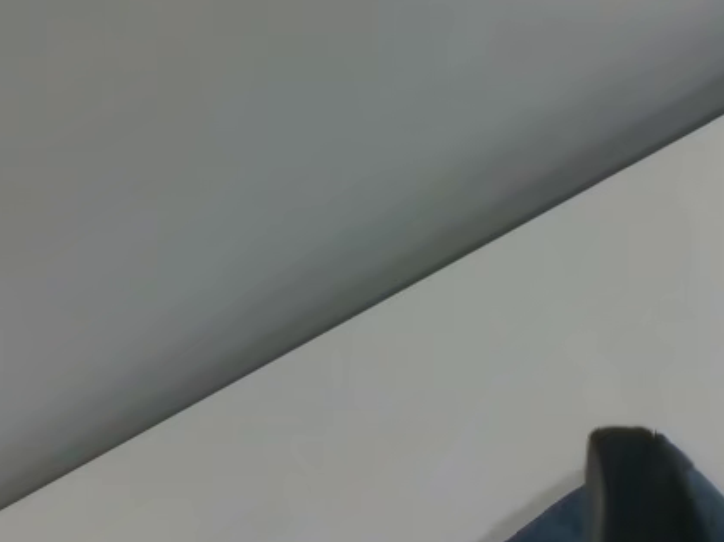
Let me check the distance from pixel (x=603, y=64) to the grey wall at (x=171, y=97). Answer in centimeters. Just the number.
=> 26.8
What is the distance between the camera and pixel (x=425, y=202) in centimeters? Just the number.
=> 57.5
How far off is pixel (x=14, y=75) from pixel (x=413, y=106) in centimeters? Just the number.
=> 20.3
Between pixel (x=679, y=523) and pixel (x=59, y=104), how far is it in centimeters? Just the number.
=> 33.9
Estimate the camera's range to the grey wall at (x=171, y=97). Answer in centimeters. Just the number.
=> 42.5
